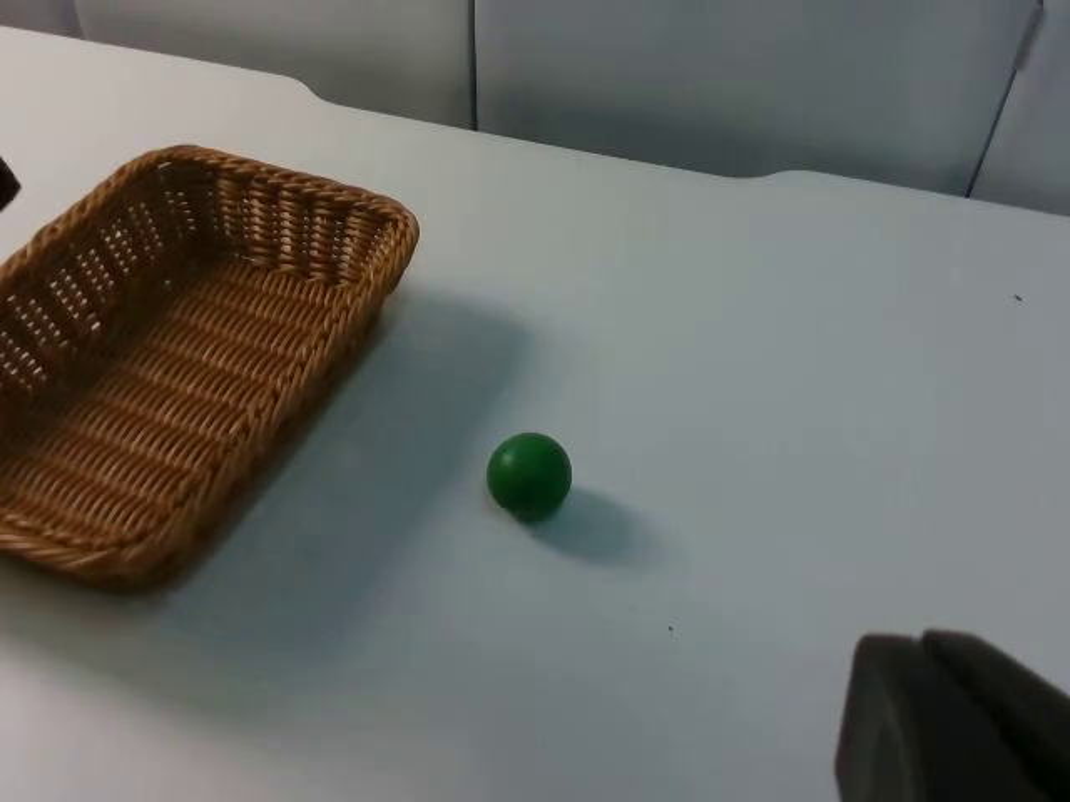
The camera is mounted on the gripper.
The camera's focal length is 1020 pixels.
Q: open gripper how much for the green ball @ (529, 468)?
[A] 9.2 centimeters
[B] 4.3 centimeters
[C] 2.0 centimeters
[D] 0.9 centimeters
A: B
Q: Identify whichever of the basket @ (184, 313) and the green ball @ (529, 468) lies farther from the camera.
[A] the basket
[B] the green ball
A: A
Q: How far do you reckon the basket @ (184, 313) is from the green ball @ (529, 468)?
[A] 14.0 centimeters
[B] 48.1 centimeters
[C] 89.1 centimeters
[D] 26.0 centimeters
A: D
